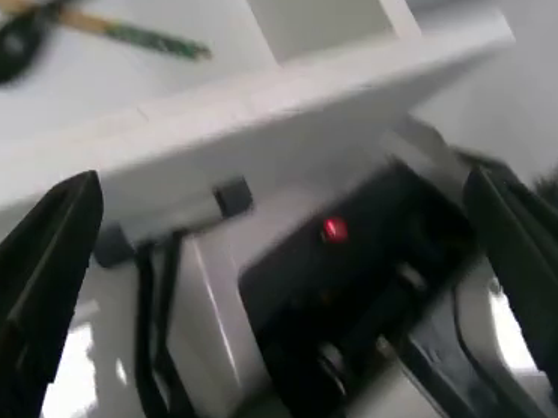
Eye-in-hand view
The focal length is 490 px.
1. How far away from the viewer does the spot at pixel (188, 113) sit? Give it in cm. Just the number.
20.0
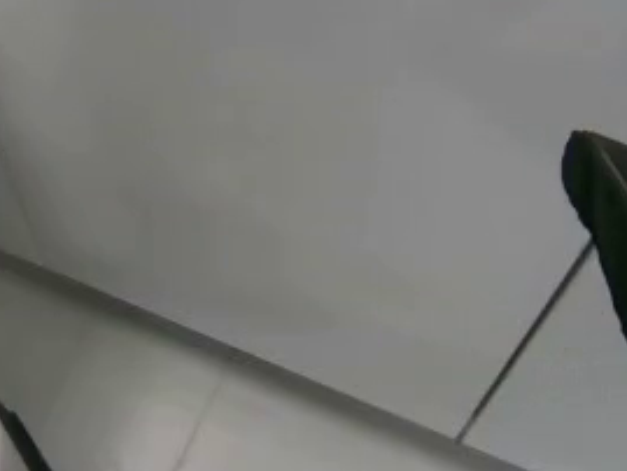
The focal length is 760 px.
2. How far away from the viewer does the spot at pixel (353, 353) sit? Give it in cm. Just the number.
60.1
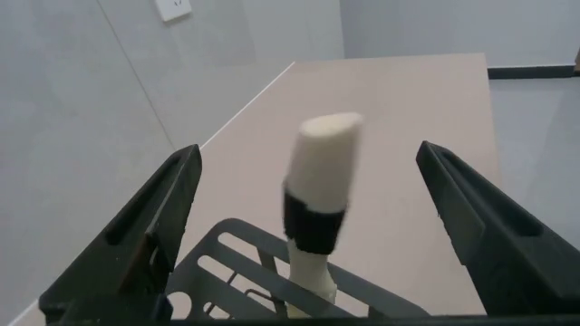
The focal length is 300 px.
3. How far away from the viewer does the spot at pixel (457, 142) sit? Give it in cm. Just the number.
61.1
